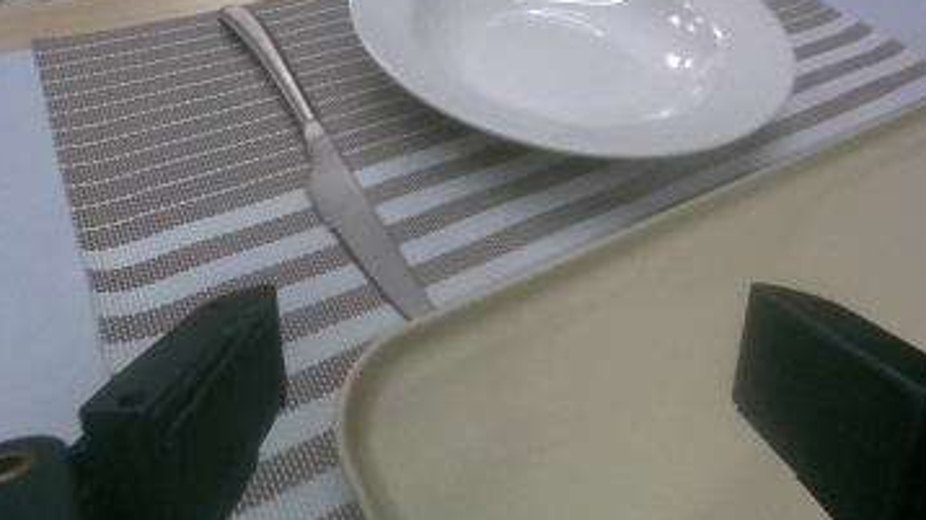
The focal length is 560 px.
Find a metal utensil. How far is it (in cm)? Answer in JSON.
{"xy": [334, 192], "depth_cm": 22.9}
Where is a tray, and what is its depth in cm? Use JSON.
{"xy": [557, 459], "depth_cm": 17.1}
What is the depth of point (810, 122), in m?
0.286
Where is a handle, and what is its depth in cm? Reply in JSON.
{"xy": [236, 16], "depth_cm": 29.0}
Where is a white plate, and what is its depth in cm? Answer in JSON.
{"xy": [591, 60], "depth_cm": 29.5}
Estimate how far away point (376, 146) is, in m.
0.250
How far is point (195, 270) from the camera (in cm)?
20.2
